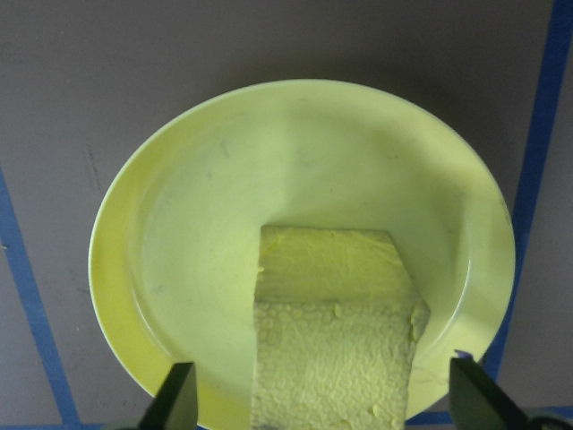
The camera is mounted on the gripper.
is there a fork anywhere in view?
no, there's no fork in view.

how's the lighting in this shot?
fairly dim, with soft shadows

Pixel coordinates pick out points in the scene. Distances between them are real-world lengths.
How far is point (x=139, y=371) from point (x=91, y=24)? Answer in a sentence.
I get 153 millimeters.

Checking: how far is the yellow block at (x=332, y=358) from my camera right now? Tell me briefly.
141 millimeters.

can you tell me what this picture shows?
a yellowish, rough-textured block sits on a pale yellow round plate on a dark surface marked with blue tape, with dark gripper tips at the bottom edge.

